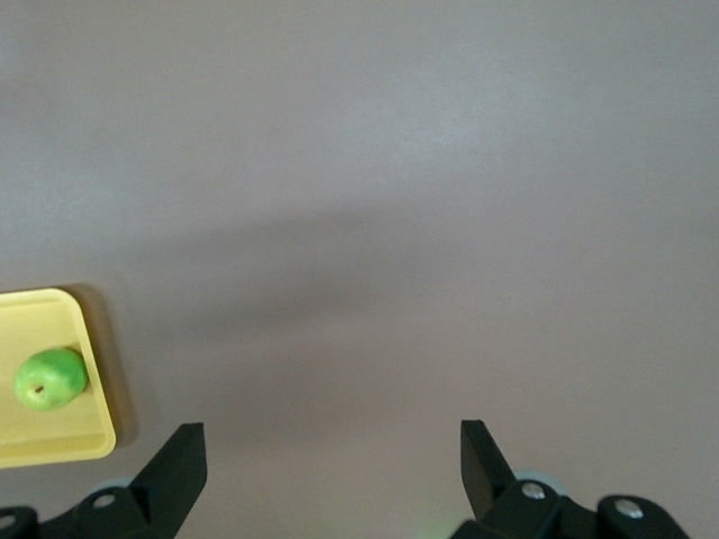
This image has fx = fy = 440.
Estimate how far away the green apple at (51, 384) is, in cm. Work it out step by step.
True span: about 7.7 cm
Opposite edges: (43, 352), (57, 407)
Span in the image = sqrt((57 - 43)^2 + (407 - 352)^2) = 57 px
Distance = focal length * true span / span in the image = 440 * 7.7 / 57 = 59.4 cm
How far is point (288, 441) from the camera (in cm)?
66.2
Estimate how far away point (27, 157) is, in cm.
57.5
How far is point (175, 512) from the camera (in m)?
0.13
